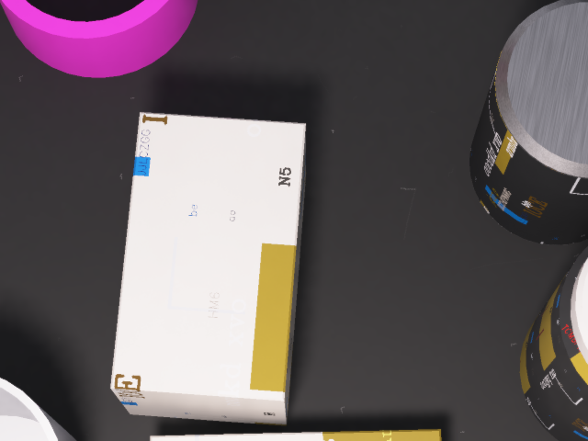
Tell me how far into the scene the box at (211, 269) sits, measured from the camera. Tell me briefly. Close to 622 millimeters.
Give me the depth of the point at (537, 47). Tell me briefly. Its depth is about 605 millimeters.
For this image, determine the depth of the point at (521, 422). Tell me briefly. Maybe 677 millimeters.
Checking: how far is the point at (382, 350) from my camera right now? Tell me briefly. Approximately 686 millimeters.
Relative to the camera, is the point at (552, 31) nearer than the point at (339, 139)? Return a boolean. True
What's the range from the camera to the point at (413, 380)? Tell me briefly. I'd say 683 millimeters.
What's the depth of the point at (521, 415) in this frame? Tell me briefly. About 678 millimeters from the camera.
